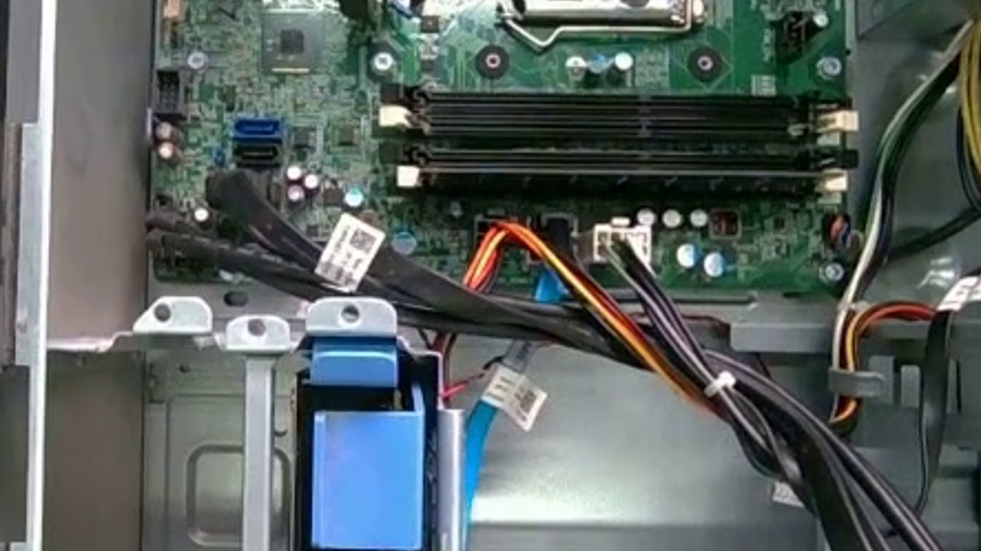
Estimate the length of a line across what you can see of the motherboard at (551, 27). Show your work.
Actual span: about 24.3 cm
Endpoints: (158, 27), (844, 27)
Span in pixels = 844 - 158 = 686 px
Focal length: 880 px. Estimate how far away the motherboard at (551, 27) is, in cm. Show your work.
Depth = focal length * actual span / span in pixels = 880 * 24.3 / 686 = 31.2 cm
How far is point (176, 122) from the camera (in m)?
0.31
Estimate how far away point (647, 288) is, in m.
0.26
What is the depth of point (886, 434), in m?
0.26
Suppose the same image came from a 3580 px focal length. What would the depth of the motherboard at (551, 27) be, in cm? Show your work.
Depth = focal length * actual span / span in pixels = 3580 * 24.3 / 686 = 126.8 cm
